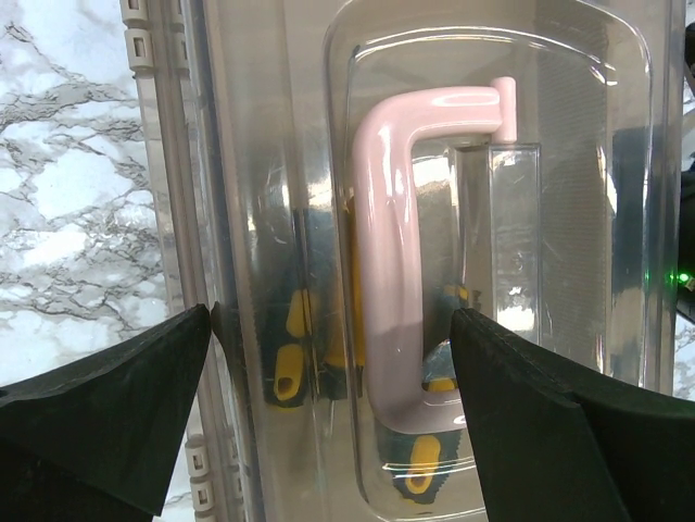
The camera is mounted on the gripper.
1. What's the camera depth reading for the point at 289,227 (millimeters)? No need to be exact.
134 mm
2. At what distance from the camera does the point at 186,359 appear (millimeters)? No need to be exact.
127 mm
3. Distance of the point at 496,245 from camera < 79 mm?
no
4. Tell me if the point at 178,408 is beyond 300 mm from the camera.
no
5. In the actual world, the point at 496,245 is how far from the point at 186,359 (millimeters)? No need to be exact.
107 mm
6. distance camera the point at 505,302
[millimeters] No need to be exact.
150 mm
